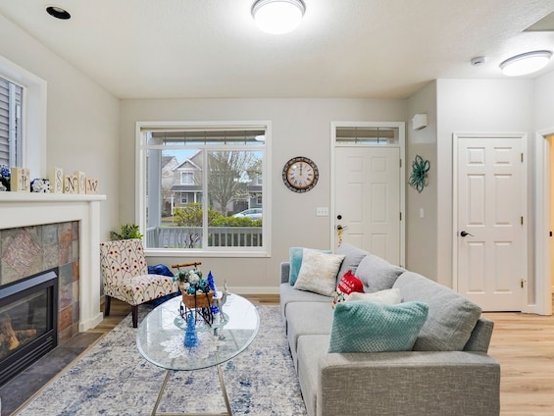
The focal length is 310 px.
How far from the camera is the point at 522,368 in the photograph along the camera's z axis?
7.85 ft

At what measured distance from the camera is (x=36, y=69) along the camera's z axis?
258 centimetres

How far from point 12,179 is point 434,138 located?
158 inches

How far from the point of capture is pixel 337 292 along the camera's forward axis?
2.38m

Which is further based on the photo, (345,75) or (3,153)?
(345,75)

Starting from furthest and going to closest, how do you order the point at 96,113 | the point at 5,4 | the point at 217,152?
the point at 217,152 > the point at 96,113 > the point at 5,4

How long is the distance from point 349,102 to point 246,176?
1.71 meters

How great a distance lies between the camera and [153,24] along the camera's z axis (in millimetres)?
2359

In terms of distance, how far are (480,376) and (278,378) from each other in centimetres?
126

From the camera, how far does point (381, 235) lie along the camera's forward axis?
4.25 metres

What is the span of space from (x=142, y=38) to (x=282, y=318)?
278 cm

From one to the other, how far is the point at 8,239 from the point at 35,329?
0.80 m

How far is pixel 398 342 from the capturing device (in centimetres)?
141

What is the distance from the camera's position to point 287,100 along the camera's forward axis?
4.13 metres

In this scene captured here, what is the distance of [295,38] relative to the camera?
2595 mm

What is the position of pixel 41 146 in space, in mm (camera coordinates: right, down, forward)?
(-2099, -546, 2646)

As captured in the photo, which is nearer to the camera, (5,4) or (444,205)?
(5,4)

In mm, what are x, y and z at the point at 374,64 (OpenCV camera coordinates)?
(982, -1460, 3145)

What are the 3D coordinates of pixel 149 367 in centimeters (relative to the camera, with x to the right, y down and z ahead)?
(-95, 119, 224)

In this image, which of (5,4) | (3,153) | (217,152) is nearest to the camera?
(5,4)

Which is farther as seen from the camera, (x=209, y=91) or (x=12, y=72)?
(x=209, y=91)

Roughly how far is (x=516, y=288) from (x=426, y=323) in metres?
2.90

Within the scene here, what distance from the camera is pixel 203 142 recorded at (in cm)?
420
